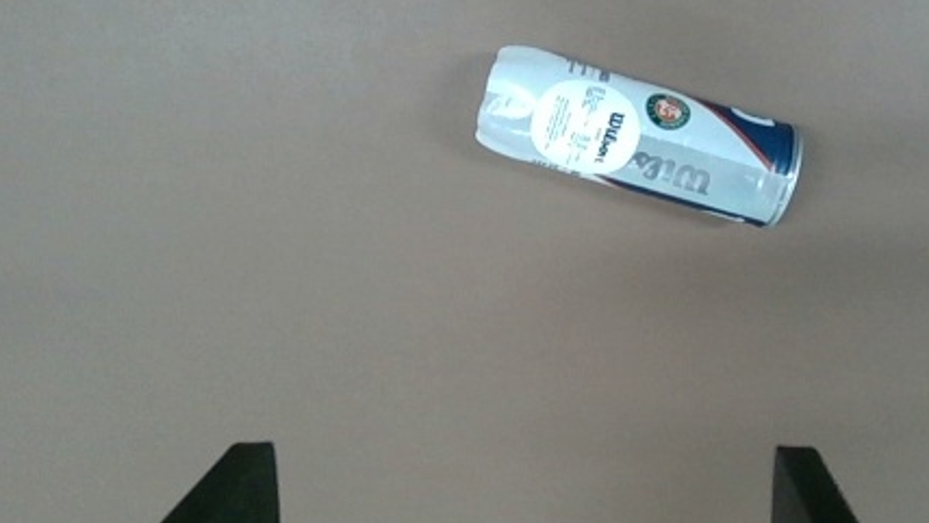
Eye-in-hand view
> To center the can at column 574, row 116 on the gripper's axis, what sideways and vertical motion is required?
Just 0.3 in right and 2.7 in up.
> How far does the camera sit from the can at column 574, row 116?
Depth: 21.5 in.
